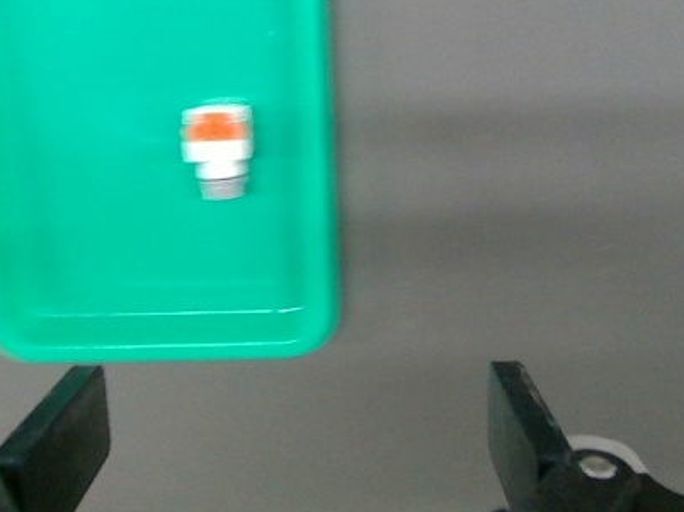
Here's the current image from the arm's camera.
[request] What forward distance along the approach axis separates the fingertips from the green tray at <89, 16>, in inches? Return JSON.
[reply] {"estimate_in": 12.0}
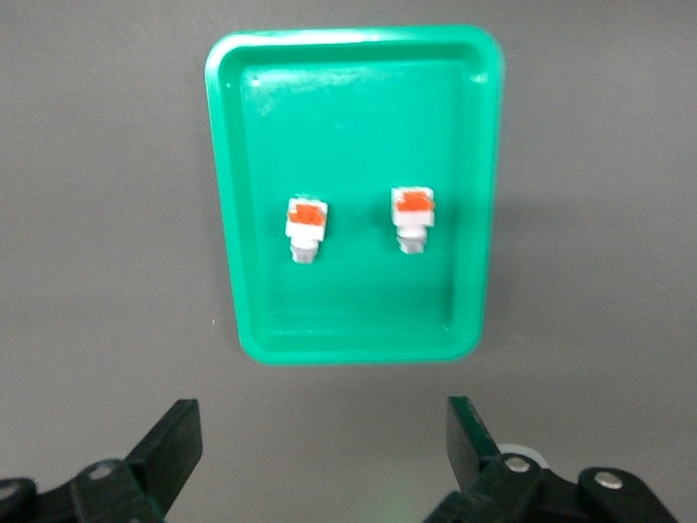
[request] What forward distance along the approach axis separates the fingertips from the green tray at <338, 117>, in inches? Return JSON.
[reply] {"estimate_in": 10.4}
